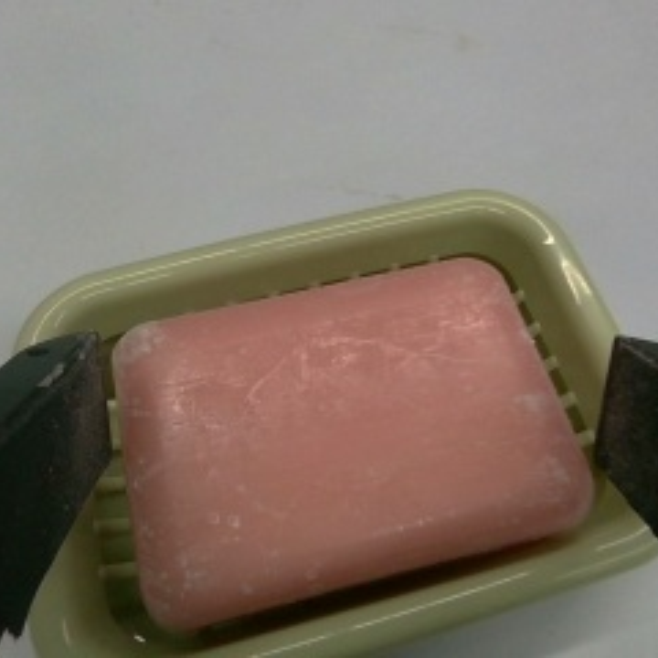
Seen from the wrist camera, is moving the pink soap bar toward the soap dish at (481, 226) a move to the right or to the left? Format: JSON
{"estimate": "right"}
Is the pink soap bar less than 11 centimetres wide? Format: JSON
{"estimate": true}
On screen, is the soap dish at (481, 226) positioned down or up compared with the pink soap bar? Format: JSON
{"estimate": "up"}
